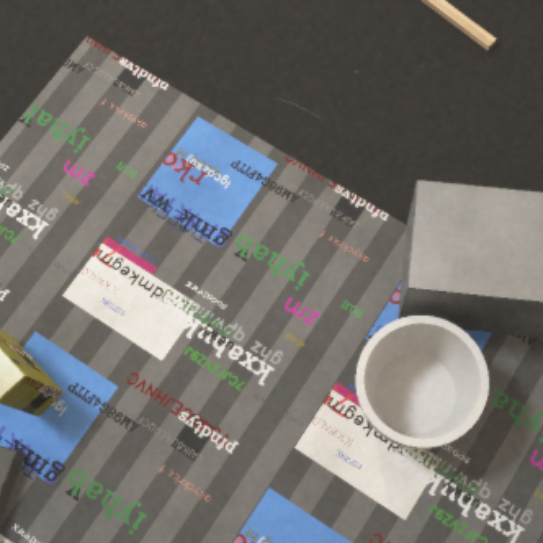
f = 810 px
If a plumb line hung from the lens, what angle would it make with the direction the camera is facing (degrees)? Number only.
18

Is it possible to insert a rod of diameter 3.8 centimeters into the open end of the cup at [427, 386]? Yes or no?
Yes.

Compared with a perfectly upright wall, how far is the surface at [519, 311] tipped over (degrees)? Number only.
0

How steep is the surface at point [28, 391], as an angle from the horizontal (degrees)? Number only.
90

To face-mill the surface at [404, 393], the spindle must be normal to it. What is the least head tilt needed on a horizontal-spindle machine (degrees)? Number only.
90

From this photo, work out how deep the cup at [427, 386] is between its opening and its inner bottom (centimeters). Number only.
5.3

